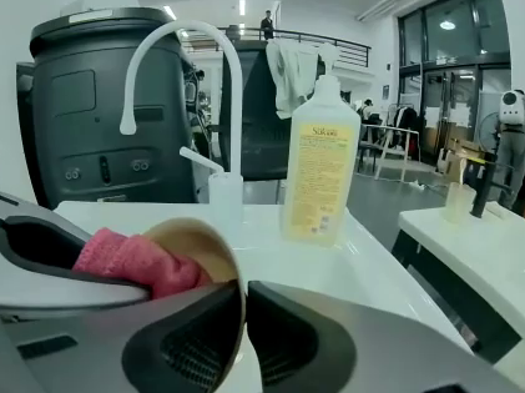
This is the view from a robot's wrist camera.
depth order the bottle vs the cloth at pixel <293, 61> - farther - The cloth.
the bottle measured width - 9.1cm.
